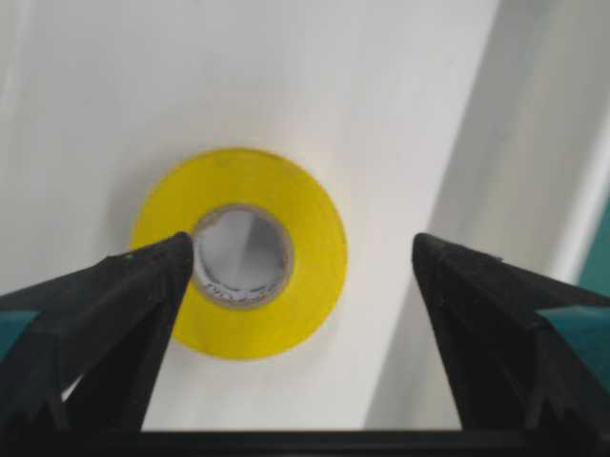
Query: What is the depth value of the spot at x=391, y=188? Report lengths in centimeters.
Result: 22.8 cm
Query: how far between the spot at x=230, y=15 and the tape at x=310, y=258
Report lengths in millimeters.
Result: 92 mm
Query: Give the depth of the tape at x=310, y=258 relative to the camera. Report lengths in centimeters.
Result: 20.8 cm
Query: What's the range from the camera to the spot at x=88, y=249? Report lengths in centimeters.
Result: 22.9 cm
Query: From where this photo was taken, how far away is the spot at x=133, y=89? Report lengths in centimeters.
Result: 22.0 cm
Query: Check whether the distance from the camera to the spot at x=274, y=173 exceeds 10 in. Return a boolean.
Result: False
